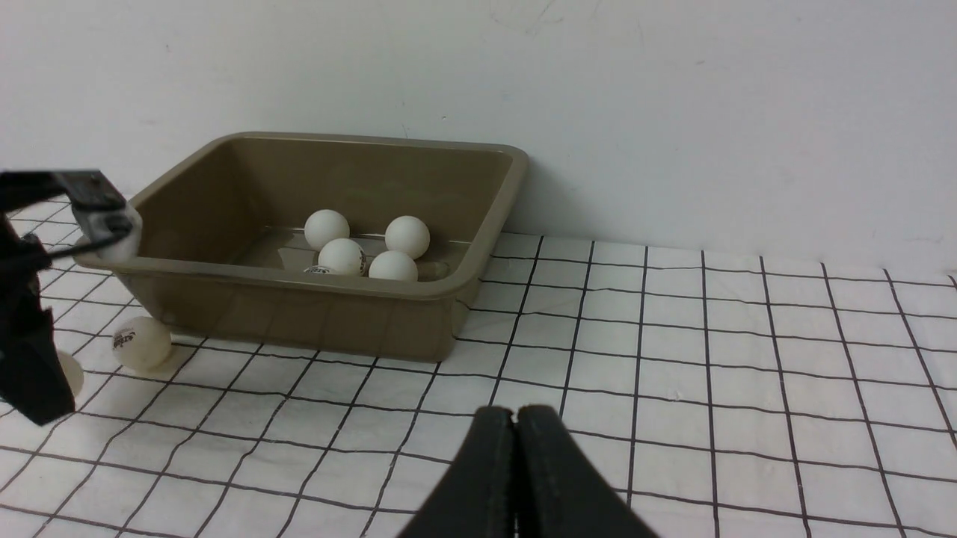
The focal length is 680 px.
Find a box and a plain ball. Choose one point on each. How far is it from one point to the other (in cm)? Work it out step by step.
Box: pixel (217, 281), depth: about 45.2 cm
Plain ball: pixel (407, 232), depth: about 59.3 cm
Offset in the image plane: about 11.6 cm
Depth offset = 59.3 - 45.2 = 14.1 cm
Distance = sqrt(offset in the image plane^2 + depth offset^2) = sqrt(11.6^2 + 14.1^2) = 18.3 cm
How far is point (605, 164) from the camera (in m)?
0.588
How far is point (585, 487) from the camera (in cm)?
8.7
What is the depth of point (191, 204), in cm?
58.8
